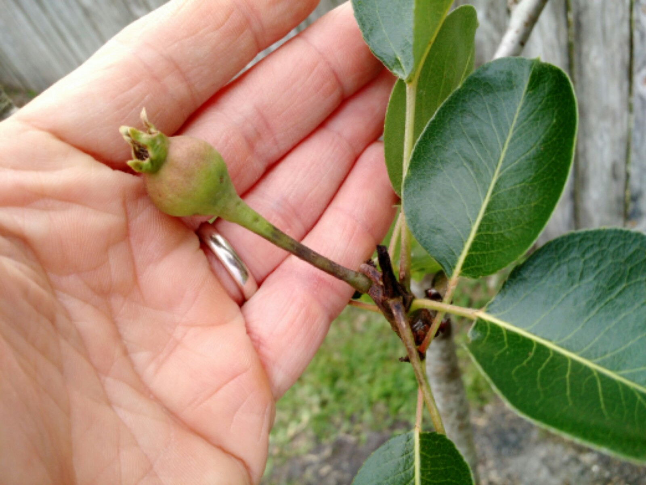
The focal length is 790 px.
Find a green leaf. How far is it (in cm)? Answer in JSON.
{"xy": [492, 166], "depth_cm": 16.6}
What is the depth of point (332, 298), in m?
0.21
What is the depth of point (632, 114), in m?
0.28
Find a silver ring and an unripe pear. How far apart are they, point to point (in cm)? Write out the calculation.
Silver ring: pixel (229, 259), depth ≈ 20.6 cm
Unripe pear: pixel (210, 190), depth ≈ 17.0 cm
Gap across the image ≈ 1.6 cm
Depth gap = 20.6 - 17.0 = 3.6 cm
Total distance = √(gap across the image² + depth gap²) = √(1.6² + 3.6²) = 3.9 cm
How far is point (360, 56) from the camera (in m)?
0.21
